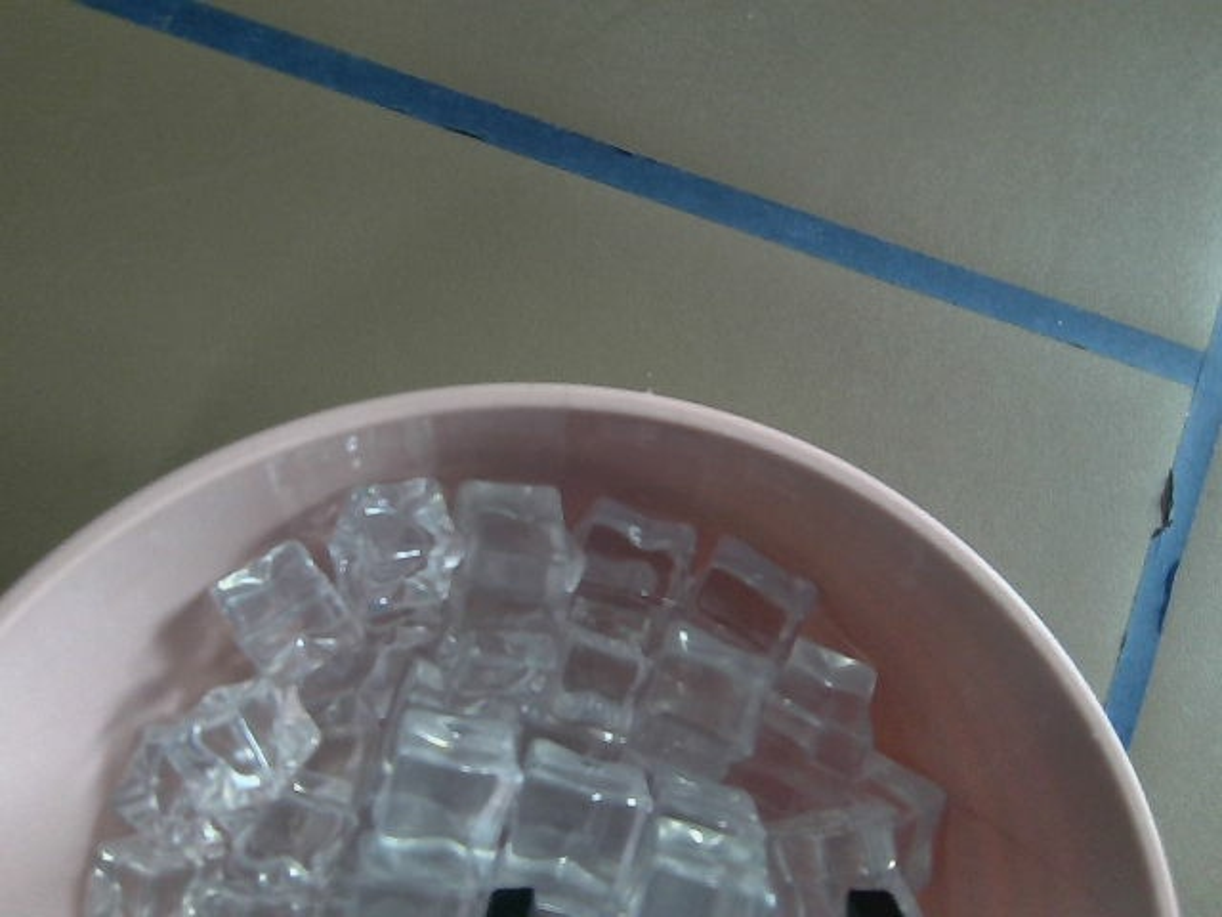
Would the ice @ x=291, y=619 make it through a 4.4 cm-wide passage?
yes
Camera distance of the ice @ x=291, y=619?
16.8 cm
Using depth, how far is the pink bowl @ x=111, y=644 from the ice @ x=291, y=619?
3.0 cm
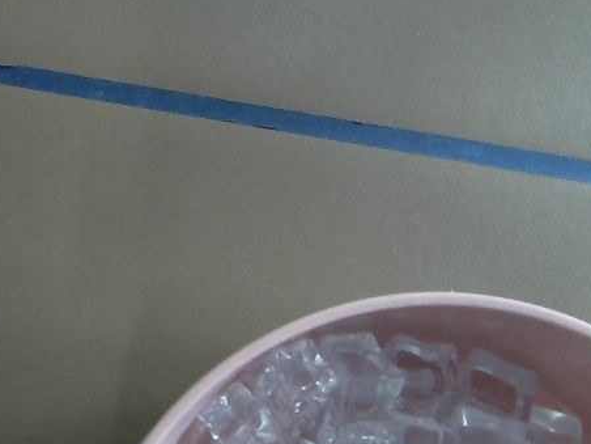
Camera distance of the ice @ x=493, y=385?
21.1 cm
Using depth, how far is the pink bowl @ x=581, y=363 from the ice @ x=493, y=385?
3.4 cm
